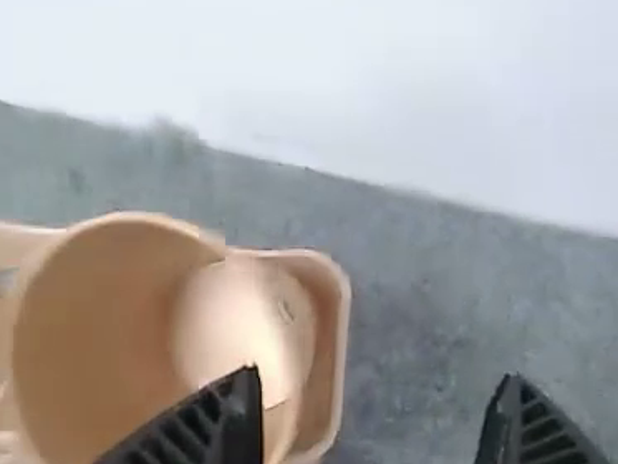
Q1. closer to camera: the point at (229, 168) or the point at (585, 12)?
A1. The point at (585, 12).

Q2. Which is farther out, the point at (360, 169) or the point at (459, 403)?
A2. The point at (360, 169).

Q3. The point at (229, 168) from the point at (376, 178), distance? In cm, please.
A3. ~9.8 cm.

